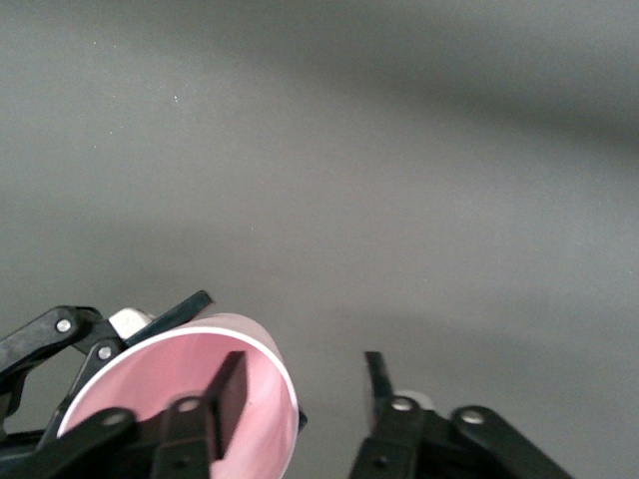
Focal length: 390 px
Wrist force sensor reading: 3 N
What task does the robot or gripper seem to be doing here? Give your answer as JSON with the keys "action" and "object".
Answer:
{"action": "gripping", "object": "pink cup"}
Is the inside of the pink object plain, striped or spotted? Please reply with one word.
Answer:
Plain
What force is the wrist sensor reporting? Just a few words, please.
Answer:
3 newtons
How far away does point (259, 416) sit from the point where this was shot? Use a full sentence.
Answer:
From the viewpoint of this photo, point (259, 416) is 17 cm away.
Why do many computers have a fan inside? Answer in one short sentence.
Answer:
The fan moves air to keep the parts from overheating.
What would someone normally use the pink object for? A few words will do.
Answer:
Holding a drink
